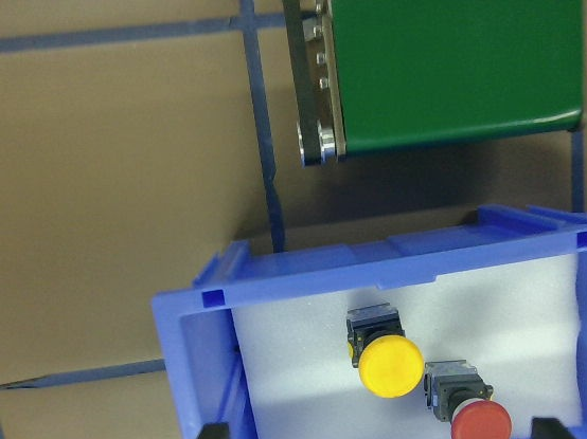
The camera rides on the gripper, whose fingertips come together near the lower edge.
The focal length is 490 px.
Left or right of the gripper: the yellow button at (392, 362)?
I'm going with right.
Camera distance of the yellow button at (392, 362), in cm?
30.0 cm from the camera.
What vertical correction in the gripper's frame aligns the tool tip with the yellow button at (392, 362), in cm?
For the arm to point straight at the yellow button at (392, 362), its up/down shift in the gripper frame is 2.4 cm down.
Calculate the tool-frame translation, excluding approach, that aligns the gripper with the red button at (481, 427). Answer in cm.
The sideways and vertical offset from the gripper's axis to the red button at (481, 427) is 7.7 cm right and 7.0 cm down.
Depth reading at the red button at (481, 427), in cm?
31.3 cm from the camera.
